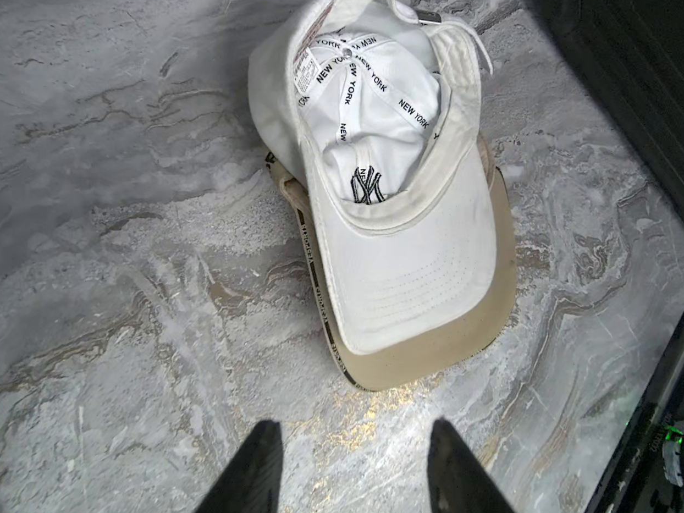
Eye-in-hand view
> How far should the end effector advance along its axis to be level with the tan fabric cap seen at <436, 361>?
15 centimeters.
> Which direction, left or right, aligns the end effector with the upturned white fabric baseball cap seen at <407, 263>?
Right.
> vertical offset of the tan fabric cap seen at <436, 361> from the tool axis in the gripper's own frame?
12 centimeters down.
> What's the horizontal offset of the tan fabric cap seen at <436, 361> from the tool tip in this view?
6 centimeters to the right.
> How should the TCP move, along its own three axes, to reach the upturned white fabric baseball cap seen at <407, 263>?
4 centimeters to the right; 6 centimeters down; 18 centimeters forward.
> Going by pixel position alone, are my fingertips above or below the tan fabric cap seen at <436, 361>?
Below.
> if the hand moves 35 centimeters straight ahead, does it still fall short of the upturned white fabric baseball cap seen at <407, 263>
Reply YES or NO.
NO.
